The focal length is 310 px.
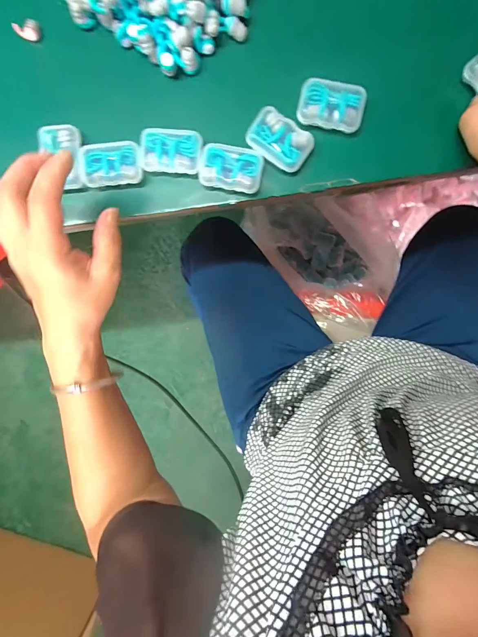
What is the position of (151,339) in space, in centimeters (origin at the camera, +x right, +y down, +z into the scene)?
(-30.4, 7.4, 107.1)

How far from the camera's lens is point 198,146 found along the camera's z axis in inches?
11.14

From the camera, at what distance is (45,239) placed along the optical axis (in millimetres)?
214

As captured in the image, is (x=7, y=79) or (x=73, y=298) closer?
(x=73, y=298)

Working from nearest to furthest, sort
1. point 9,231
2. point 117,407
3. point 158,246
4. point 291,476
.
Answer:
point 9,231 < point 291,476 < point 117,407 < point 158,246

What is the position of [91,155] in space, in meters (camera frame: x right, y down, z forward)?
(-0.136, -0.150, 0.286)

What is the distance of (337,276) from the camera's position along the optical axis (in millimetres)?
776

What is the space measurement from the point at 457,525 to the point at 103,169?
37.1 cm

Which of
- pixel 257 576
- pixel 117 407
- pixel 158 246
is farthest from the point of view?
pixel 158 246

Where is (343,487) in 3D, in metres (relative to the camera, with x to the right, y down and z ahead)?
(0.079, 0.128, 0.235)

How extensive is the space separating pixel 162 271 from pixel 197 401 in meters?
0.469

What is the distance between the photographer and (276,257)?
632mm

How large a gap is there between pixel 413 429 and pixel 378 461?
0.046 meters

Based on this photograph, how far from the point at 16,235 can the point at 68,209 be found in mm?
109

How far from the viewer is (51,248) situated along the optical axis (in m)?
0.215

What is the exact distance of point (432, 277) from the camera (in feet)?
1.608

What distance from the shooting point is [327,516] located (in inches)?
8.56

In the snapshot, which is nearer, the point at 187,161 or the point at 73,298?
the point at 73,298

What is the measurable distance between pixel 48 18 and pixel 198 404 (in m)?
0.987

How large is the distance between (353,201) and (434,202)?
262 millimetres

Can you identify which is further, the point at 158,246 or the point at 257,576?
the point at 158,246

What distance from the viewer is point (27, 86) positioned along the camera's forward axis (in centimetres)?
34.4

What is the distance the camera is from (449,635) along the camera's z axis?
0.459 ft
